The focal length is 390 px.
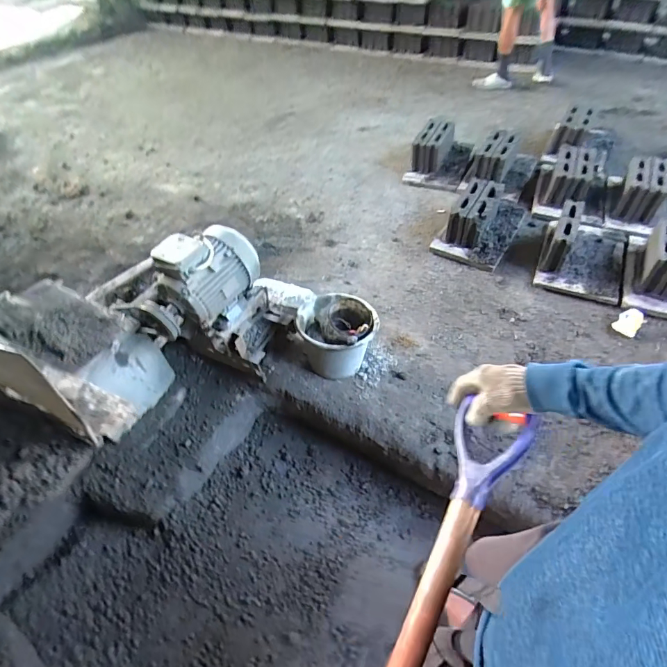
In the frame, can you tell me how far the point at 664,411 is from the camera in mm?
424

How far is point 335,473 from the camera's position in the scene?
4.254 ft

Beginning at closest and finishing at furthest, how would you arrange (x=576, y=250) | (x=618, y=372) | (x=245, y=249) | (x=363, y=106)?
1. (x=618, y=372)
2. (x=245, y=249)
3. (x=576, y=250)
4. (x=363, y=106)

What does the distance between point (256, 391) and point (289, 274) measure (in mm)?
545

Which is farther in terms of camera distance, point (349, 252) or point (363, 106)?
point (363, 106)

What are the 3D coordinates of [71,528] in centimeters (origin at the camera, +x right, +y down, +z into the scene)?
(-76.2, 56.8, 114.0)

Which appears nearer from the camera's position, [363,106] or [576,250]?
[576,250]

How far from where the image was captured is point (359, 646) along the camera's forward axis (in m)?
1.008

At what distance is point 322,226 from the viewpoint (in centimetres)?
186.3

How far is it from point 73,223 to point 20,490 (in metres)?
1.699

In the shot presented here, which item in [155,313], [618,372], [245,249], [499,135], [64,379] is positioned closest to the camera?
[618,372]

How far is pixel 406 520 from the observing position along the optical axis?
1.187m

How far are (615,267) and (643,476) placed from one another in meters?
1.593

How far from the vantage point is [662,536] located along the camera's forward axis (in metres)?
0.208

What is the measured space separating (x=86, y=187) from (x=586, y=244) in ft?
7.927

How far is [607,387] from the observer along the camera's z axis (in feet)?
1.546

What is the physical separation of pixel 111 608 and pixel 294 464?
623mm

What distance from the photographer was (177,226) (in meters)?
1.837

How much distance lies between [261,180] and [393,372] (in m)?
1.308

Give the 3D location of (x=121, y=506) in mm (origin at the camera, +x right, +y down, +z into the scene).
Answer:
(-614, 501, 1136)

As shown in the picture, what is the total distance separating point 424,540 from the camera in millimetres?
1144

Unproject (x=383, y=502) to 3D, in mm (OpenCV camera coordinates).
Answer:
(156, 530, 1227)

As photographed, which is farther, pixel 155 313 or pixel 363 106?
pixel 363 106
